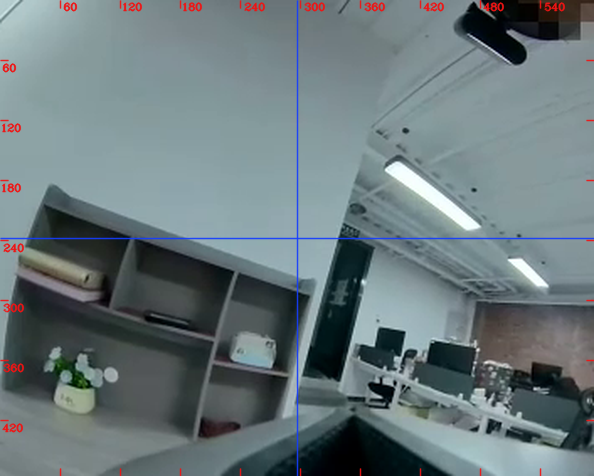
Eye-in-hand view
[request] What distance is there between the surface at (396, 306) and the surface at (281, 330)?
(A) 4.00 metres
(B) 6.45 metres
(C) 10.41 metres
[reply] (A) 4.00 metres
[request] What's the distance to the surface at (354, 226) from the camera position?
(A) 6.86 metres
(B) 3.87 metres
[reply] (B) 3.87 metres
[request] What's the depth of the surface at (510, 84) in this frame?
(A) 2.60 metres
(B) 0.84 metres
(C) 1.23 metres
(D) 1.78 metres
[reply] (C) 1.23 metres
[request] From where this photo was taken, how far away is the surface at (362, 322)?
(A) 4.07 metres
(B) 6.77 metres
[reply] (A) 4.07 metres
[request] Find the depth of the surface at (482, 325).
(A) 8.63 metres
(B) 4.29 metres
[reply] (B) 4.29 metres
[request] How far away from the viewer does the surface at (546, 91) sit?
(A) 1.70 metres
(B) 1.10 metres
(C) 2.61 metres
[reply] (B) 1.10 metres
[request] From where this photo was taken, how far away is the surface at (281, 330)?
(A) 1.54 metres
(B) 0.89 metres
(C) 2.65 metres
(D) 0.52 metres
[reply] (B) 0.89 metres
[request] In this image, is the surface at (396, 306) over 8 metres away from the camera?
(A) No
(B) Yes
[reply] (A) No
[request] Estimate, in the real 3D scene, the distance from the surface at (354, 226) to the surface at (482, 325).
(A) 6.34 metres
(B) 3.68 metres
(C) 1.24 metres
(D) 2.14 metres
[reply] (B) 3.68 metres
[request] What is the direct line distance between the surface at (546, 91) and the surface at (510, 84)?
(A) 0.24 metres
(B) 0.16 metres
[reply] (A) 0.24 metres
